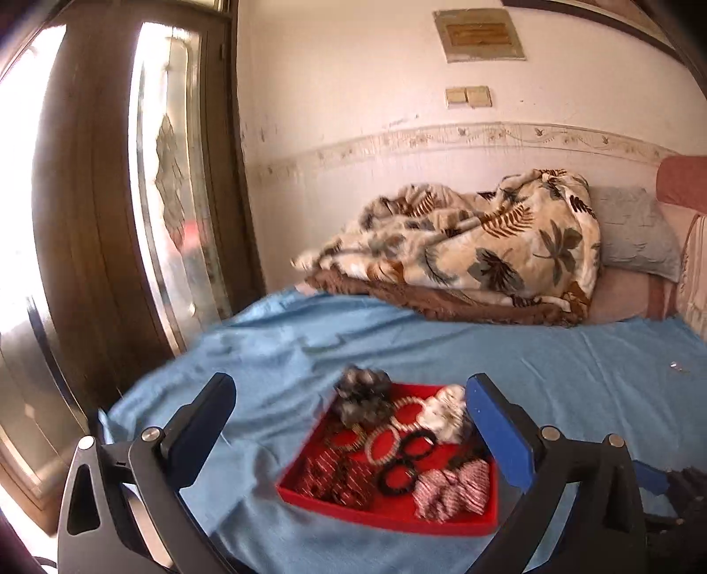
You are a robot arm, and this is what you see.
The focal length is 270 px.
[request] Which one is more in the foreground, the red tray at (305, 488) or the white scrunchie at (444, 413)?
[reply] red tray
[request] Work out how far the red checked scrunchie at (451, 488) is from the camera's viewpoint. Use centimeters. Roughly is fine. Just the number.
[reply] 22
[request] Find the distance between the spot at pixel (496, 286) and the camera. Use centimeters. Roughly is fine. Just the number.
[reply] 58
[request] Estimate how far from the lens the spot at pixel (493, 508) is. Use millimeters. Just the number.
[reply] 180
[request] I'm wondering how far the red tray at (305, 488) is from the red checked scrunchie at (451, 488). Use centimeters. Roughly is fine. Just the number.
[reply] 16
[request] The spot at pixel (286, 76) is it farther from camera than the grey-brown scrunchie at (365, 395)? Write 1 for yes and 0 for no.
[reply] 1
